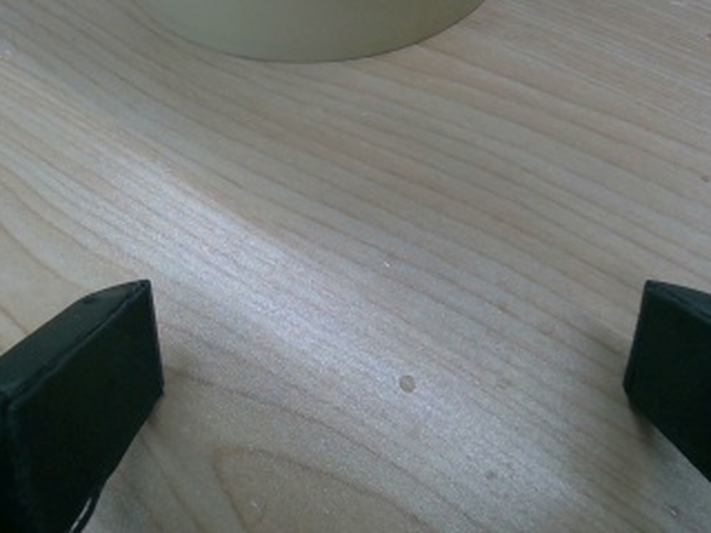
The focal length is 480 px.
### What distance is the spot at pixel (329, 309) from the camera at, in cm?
10.4 cm

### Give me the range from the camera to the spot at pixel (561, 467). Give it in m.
0.090 m

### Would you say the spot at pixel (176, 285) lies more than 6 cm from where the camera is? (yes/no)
Yes

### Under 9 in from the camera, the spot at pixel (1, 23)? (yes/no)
Yes

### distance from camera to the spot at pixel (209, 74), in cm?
13.5 cm

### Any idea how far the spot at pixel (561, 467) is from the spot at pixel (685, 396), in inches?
1.1 in

